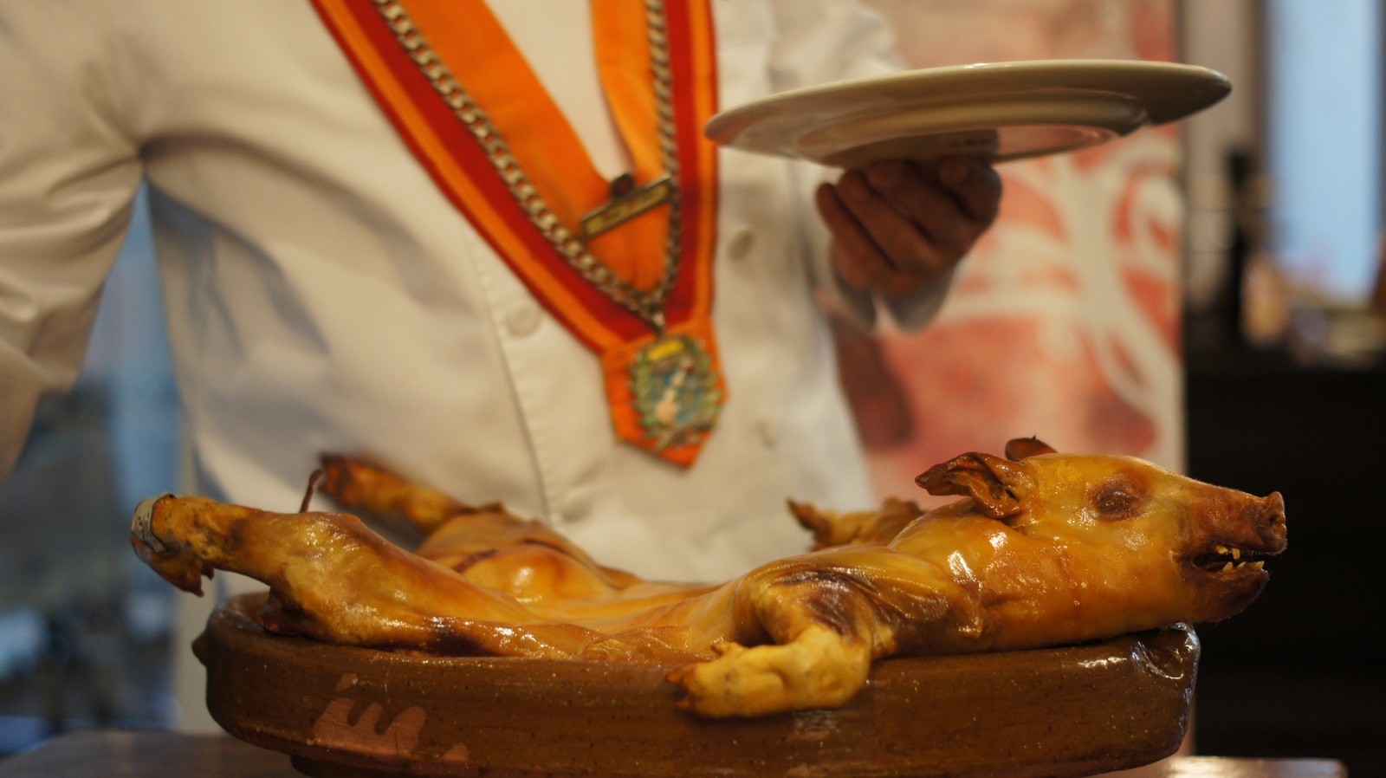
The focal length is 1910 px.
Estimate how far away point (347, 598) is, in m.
0.848
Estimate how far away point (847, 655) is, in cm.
76.1
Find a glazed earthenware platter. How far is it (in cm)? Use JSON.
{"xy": [665, 739], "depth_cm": 77.3}
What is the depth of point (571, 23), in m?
1.230
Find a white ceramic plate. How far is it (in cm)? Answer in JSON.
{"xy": [970, 110], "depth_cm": 95.7}
